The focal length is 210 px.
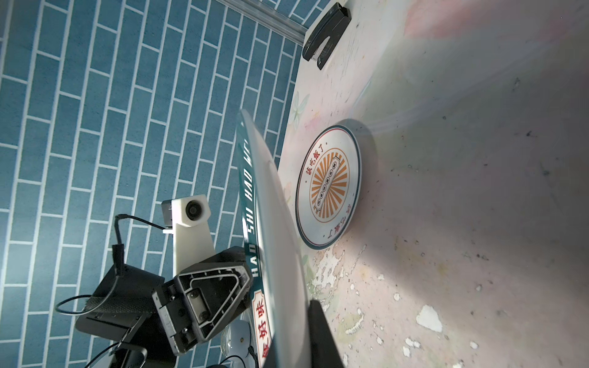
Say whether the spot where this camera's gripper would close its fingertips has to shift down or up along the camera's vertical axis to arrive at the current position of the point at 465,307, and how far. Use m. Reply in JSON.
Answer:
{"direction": "down", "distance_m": 0.027}

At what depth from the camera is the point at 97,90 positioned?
18.58 inches

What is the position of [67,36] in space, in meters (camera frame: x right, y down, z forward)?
(-0.495, -0.312, 0.443)

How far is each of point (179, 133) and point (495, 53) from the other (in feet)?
2.00

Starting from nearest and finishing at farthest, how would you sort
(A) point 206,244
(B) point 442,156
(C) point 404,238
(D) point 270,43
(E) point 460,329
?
(E) point 460,329, (B) point 442,156, (C) point 404,238, (A) point 206,244, (D) point 270,43

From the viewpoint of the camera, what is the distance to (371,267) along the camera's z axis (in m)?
0.23

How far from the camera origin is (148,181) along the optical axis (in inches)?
20.93

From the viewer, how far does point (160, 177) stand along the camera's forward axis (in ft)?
1.77

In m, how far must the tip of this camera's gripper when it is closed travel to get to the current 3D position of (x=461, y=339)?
0.14

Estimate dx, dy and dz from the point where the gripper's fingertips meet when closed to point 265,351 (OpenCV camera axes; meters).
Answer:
(-0.022, 0.051, 0.047)

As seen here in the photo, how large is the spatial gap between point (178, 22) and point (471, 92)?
0.65 m

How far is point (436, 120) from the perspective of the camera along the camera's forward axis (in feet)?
0.63

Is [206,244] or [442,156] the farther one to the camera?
[206,244]

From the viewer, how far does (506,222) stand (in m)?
0.14

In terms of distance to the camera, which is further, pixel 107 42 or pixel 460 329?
pixel 107 42

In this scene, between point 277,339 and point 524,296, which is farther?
point 524,296

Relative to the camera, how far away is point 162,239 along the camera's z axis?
0.56 m

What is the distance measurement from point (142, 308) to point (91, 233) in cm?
43.5

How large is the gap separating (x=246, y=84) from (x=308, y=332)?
64.8 centimetres

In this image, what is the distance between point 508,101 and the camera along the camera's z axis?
14.7cm

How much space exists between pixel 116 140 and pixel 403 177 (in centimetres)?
62.4

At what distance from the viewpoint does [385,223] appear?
22.6 centimetres

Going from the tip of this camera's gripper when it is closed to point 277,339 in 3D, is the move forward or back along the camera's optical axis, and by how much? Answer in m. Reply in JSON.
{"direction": "back", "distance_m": 0.031}

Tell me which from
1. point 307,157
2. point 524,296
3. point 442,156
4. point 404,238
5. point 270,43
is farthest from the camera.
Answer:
point 270,43

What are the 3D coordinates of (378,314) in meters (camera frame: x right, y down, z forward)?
(0.082, 0.119, 0.216)

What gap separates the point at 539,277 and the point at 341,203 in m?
0.18

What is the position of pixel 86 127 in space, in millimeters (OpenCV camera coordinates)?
(-485, -141, 471)
